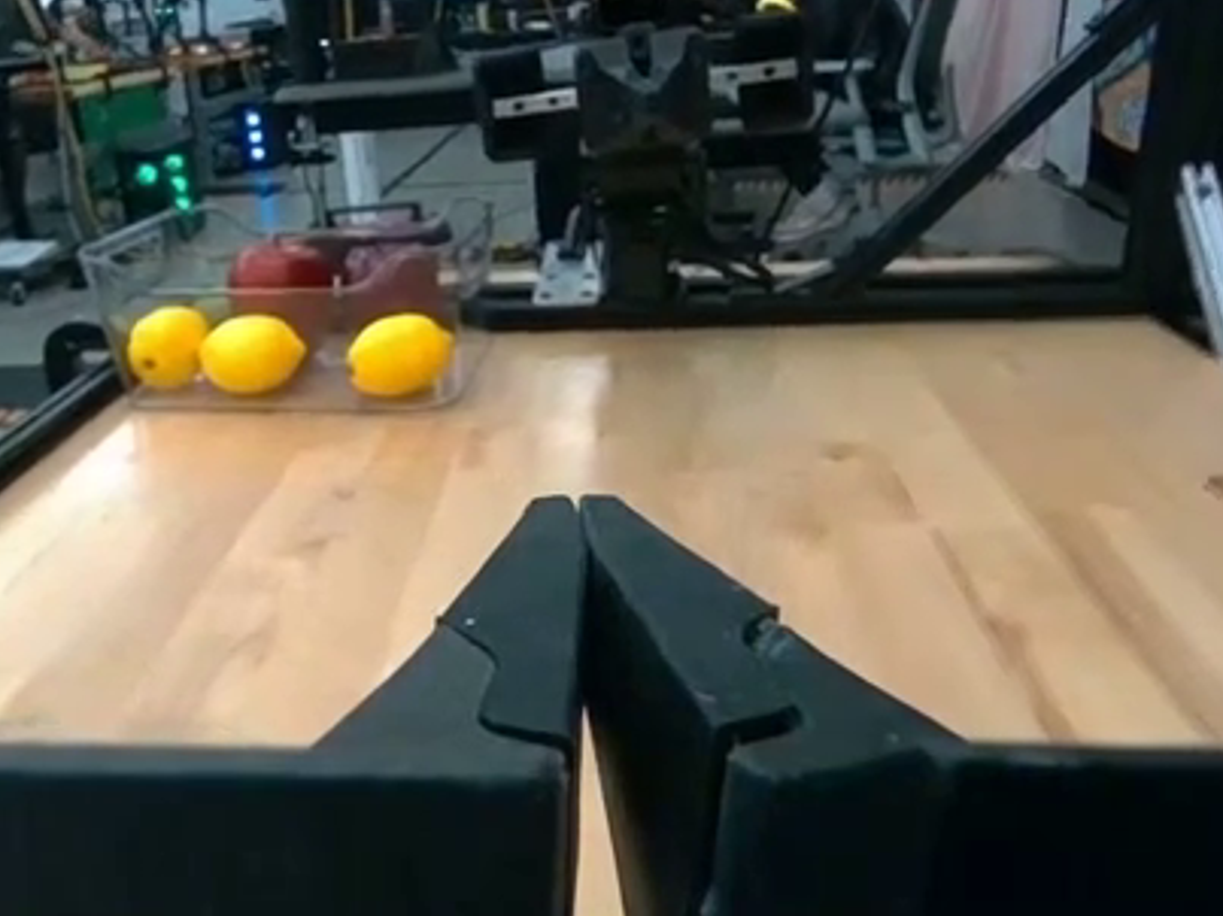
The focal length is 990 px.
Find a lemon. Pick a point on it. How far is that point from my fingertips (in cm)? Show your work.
Where the fingertips would meet: at (577, 561), depth ≈ 11.0 cm
Lemon: at (402, 347), depth ≈ 62.0 cm
Ahead = object depth − fingertip depth = 62.0 − 11.0 = 51.0 cm
Right of the fingertips ≈ -6.3 cm
Down from the fingertips ≈ -4.6 cm
Distance = √(ahead² + right² + down²) = √(51.0² + (-6.3)² + (-4.6)²) = 51.6 cm
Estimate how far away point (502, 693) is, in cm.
6.4
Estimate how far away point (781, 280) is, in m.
0.773
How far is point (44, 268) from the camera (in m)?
4.343
